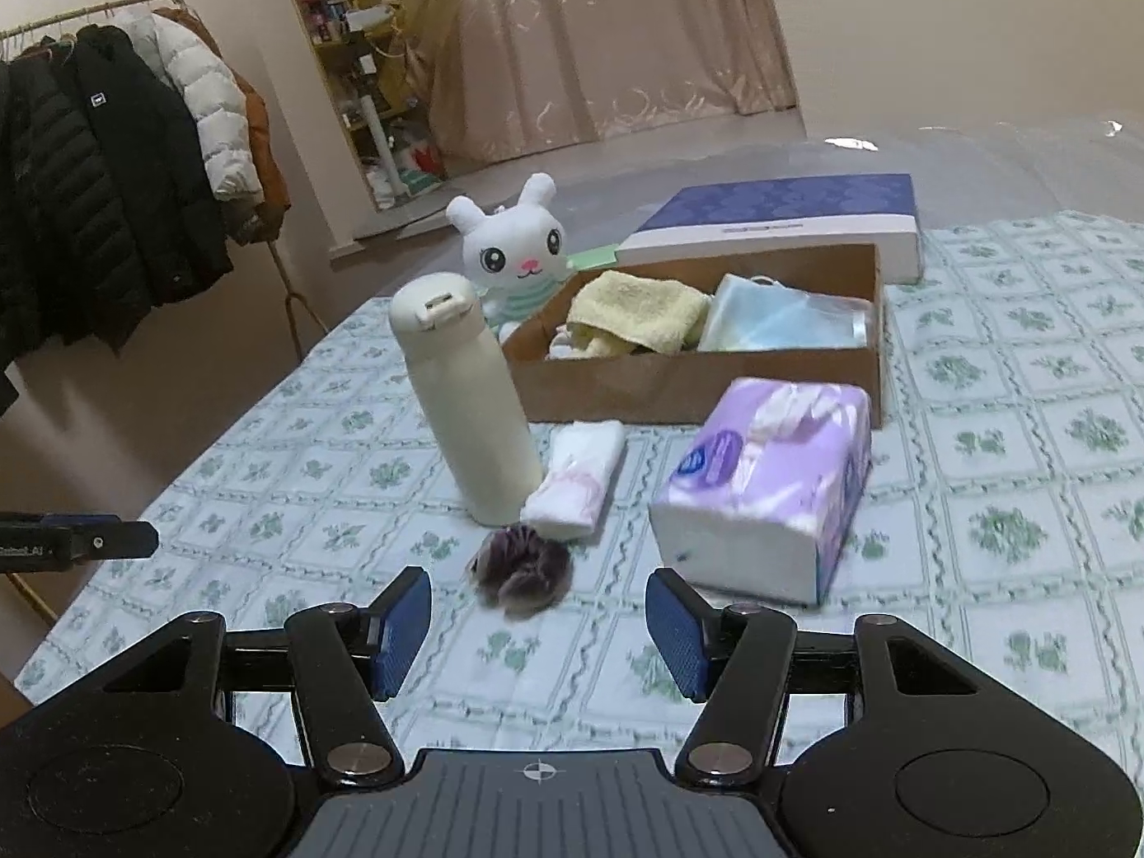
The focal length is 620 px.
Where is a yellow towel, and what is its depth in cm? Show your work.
Pixel: (661, 315)
Opposite edges: (580, 290), (701, 327)
Apparent span = √((701 - 580)² + (327 - 290)²) = 127 px
Physical span ≈ 11.5 cm
Distance = focal length × physical span / apparent span = 620 × 11.5 / 127 = 56.1 cm
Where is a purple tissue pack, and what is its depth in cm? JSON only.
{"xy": [752, 516], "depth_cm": 29.6}
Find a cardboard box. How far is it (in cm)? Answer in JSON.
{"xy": [638, 389], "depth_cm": 48.6}
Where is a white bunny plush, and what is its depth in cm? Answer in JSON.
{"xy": [514, 251], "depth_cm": 65.8}
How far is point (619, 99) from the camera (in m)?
2.001
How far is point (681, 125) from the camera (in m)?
1.920
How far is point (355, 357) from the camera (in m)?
0.850
